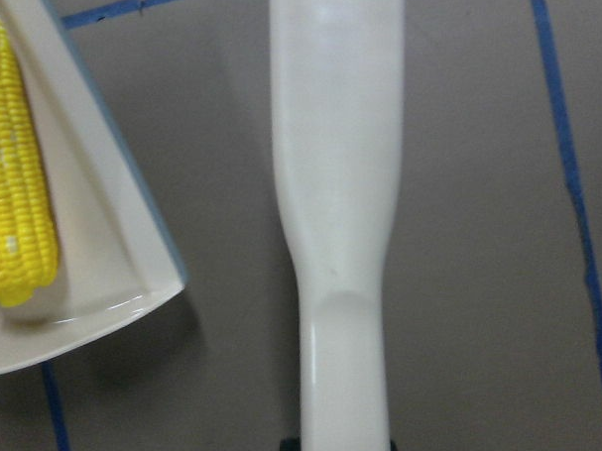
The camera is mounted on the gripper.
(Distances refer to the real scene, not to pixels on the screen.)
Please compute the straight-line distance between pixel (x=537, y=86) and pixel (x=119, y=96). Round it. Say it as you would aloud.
Thirty centimetres.

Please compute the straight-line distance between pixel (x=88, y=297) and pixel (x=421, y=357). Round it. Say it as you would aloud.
Twenty-three centimetres.

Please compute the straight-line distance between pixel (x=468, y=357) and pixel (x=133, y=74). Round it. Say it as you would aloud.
Thirty-two centimetres.

